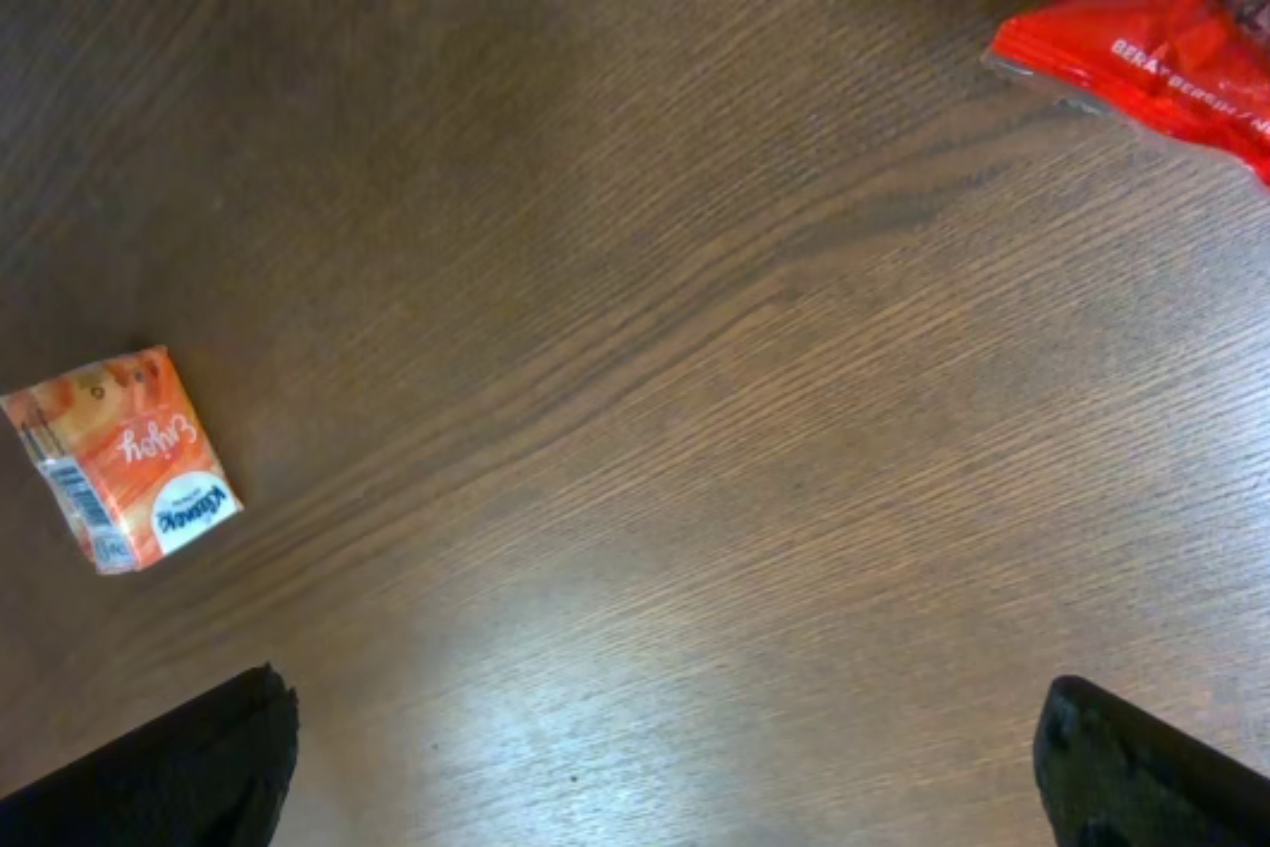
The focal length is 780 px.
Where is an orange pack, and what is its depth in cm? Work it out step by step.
Location: (113, 439)
Endpoints: (80, 370), (169, 553)
Size in pixels = √((169 - 80)² + (553 - 370)²) = 203 px
Real size ≈ 7.5 cm
Distance = focal length · real size / size in pixels = 780 · 7.5 / 203 = 28.8 cm
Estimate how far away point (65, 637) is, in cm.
40.5
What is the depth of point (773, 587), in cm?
27.2
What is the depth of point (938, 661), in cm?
26.5
